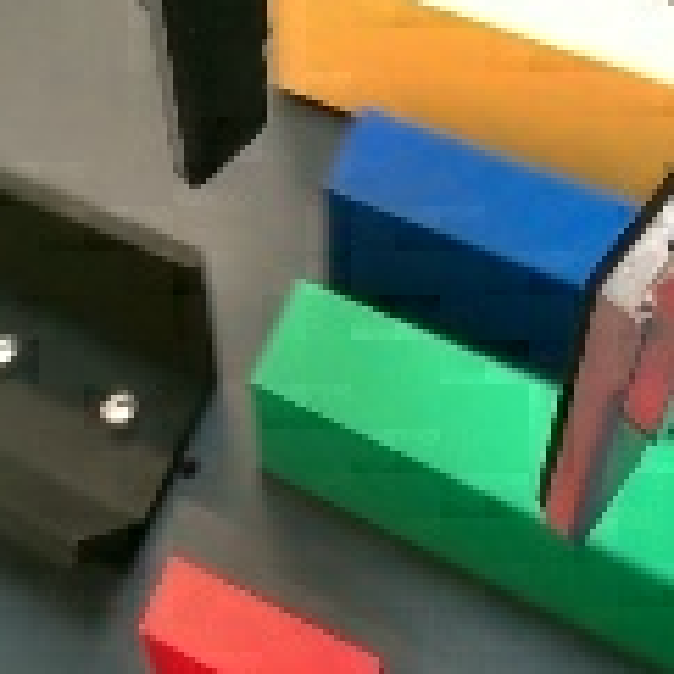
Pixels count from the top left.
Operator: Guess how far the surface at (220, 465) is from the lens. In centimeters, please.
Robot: 30.5 cm
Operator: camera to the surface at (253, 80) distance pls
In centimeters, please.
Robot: 17.9 cm
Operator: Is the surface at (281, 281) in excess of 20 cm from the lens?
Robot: yes
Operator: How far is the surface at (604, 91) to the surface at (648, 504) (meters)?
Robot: 0.133 m
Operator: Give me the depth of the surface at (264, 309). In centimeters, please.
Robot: 34.0 cm
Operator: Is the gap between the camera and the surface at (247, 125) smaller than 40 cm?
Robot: yes
